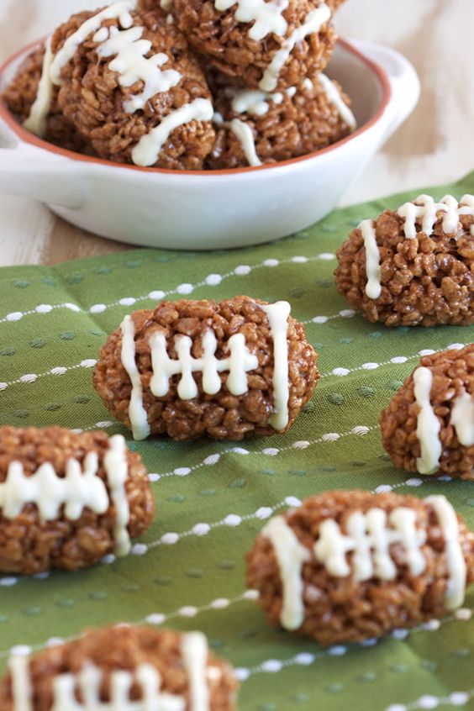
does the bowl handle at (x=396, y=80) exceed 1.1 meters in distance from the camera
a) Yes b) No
b) No

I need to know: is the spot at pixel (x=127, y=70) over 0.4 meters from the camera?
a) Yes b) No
a) Yes

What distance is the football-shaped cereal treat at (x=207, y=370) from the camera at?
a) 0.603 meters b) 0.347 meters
a) 0.603 meters

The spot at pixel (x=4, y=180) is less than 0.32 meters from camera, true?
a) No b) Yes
a) No

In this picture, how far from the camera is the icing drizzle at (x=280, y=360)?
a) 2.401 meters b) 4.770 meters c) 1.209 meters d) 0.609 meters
d) 0.609 meters

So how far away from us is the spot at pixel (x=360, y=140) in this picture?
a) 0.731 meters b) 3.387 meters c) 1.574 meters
a) 0.731 meters

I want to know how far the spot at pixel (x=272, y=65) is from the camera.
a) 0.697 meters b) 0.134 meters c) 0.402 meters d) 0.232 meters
a) 0.697 meters

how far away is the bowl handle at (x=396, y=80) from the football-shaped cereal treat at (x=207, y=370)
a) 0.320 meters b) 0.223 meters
b) 0.223 meters

